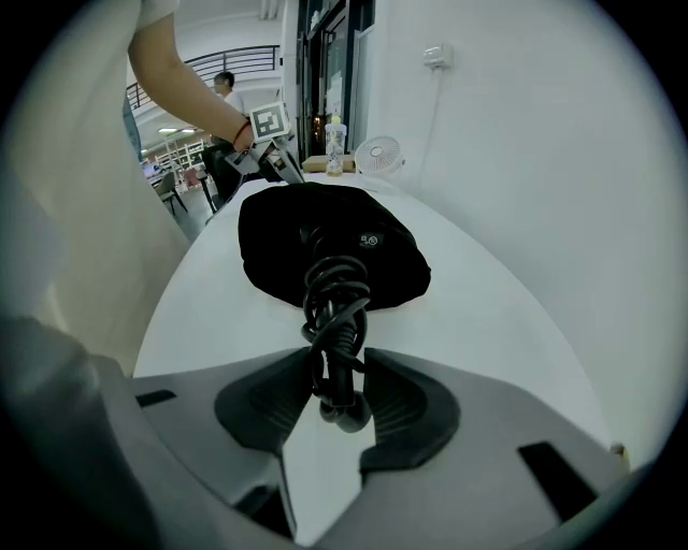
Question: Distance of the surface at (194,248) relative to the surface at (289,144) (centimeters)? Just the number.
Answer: 30.0

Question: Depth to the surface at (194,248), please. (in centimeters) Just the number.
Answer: 25.5

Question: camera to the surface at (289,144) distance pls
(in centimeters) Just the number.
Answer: 30.0

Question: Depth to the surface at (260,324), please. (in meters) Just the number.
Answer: 0.162

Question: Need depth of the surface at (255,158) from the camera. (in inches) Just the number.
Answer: 10.3

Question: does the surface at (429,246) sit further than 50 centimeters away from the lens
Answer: No

